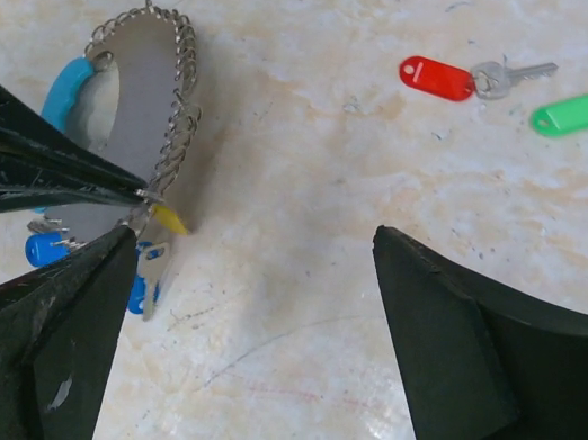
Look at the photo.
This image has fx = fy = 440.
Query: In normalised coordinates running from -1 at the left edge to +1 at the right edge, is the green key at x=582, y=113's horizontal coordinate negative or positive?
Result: positive
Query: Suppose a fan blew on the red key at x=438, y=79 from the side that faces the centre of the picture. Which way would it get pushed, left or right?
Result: right
